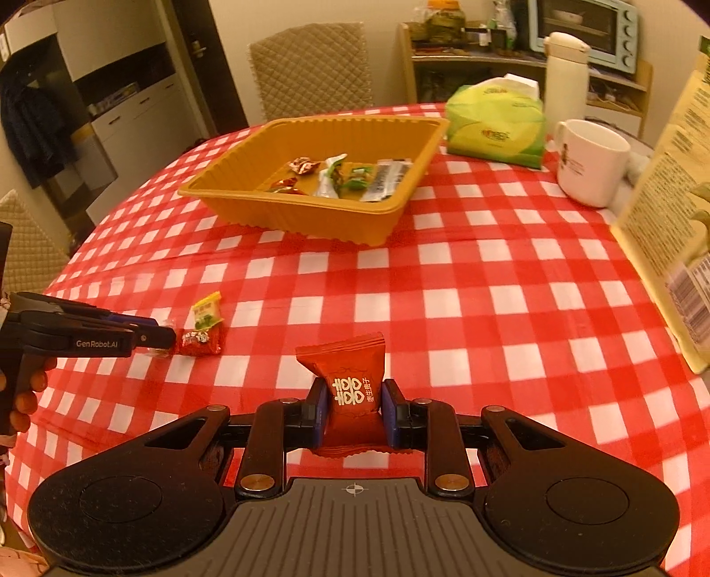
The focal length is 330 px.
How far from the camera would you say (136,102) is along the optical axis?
179.1 cm

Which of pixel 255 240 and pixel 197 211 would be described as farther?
pixel 197 211

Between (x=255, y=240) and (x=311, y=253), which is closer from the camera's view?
(x=311, y=253)

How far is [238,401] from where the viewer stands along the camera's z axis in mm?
229

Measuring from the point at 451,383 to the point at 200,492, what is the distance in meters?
0.187

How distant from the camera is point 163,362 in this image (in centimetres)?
26.4

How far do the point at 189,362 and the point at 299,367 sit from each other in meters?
0.104

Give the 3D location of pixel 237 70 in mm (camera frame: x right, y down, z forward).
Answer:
(-513, -1028, 1106)

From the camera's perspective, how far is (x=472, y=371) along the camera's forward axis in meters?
0.214

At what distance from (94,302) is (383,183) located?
401mm

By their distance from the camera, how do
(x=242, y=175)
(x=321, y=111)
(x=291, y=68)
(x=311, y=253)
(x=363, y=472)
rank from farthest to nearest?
(x=321, y=111)
(x=291, y=68)
(x=242, y=175)
(x=311, y=253)
(x=363, y=472)

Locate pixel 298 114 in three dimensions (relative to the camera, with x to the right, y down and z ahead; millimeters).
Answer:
(-213, -724, 1083)

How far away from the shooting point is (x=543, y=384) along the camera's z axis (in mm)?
196

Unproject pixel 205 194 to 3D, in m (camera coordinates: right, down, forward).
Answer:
(-0.158, -0.119, 0.311)

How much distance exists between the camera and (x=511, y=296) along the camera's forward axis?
9.67 inches

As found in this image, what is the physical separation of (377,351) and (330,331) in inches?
5.04

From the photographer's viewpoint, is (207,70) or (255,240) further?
(207,70)

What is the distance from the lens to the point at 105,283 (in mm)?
357

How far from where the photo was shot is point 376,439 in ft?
0.393

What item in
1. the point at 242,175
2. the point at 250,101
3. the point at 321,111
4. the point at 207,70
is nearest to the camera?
the point at 242,175

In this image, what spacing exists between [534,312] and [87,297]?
20.94 inches

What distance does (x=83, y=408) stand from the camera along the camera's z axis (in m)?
0.241

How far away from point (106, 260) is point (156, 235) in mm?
104
